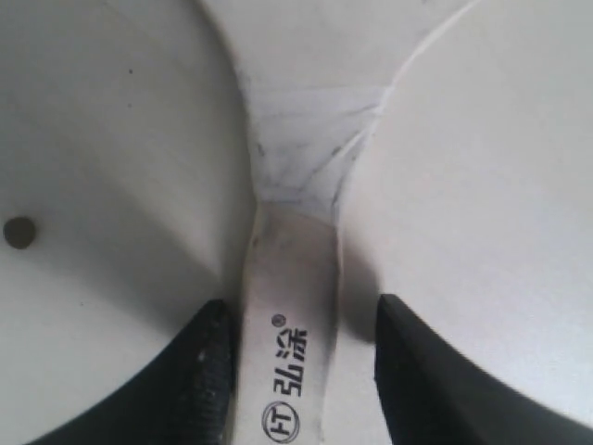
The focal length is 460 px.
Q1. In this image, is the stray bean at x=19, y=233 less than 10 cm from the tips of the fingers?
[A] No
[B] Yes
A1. B

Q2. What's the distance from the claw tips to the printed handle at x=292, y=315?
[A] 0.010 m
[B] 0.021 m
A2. A

